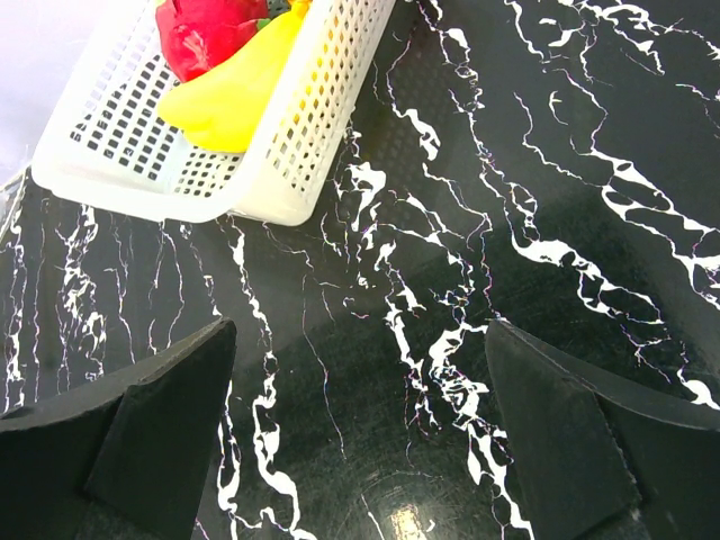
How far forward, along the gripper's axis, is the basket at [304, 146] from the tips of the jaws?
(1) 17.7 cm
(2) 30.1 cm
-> 1
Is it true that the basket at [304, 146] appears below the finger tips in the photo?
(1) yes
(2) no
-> 2
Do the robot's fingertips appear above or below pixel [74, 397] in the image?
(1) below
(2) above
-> 2
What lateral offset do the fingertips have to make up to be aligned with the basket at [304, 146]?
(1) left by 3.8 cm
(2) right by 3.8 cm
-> 1
